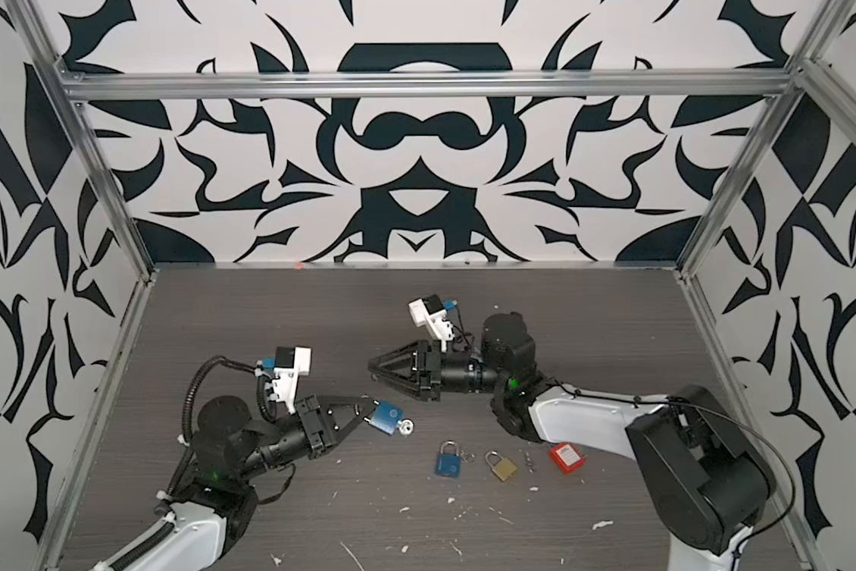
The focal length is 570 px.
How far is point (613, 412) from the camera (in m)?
0.599
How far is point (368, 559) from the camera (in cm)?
85.6
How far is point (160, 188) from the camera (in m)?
1.125
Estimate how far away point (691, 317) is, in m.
1.200
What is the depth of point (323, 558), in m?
0.858
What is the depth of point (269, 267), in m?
1.257
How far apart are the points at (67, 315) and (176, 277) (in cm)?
27.1
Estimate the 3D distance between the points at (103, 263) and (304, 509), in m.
0.633
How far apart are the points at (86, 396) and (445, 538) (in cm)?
71.4
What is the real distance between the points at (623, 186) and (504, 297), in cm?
32.2
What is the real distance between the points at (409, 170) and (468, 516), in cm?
64.3
